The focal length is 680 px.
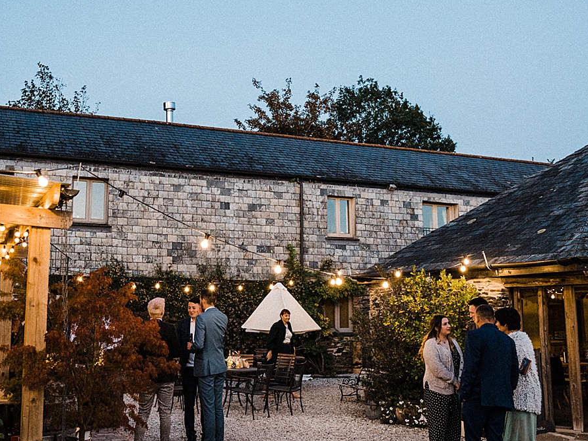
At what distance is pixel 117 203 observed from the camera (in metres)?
16.4

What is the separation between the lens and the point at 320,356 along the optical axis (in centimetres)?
1774

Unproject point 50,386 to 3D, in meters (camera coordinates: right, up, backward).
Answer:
(-1.89, -1.29, -5.17)

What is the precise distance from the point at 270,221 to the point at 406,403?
8642 mm

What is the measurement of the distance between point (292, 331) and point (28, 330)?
8.42 meters

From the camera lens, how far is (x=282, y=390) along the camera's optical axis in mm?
10642

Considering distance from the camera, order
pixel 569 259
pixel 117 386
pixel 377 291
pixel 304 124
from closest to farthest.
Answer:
pixel 117 386, pixel 569 259, pixel 377 291, pixel 304 124

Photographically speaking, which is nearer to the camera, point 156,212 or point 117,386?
point 117,386

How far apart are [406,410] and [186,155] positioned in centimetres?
998

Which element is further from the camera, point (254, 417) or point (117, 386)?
point (254, 417)

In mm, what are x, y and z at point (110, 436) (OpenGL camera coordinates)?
(-2379, -2795, -8682)

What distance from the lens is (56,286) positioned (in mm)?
5818

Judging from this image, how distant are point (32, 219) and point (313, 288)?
13226 mm

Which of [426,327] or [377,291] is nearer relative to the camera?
[426,327]

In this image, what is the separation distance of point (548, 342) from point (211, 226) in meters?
9.81

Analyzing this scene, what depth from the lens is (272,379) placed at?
11.3 metres

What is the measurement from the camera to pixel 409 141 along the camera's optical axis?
124 ft

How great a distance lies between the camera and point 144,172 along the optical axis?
54.7ft

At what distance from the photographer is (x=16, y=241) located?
8.20 meters

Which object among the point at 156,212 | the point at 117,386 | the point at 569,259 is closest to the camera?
the point at 117,386

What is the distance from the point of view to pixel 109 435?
8835 millimetres

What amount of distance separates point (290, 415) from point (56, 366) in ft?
20.4

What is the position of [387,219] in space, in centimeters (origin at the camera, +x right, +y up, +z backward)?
(260, 3, -1937)
